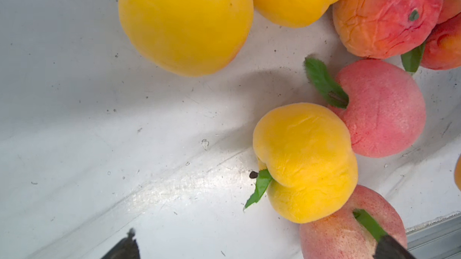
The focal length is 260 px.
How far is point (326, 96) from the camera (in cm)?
21.3
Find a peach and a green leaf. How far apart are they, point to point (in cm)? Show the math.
Peach: pixel (339, 244), depth ~ 17.7 cm
Green leaf: pixel (326, 85), depth ~ 21.2 cm
Gap across the image ~ 10.5 cm
Depth gap = 21.2 - 17.7 = 3.5 cm
Distance = sqrt(gap across the image**2 + depth gap**2) = sqrt(10.5**2 + 3.5**2) = 11.1 cm
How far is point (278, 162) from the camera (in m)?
0.158
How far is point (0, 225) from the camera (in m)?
0.172
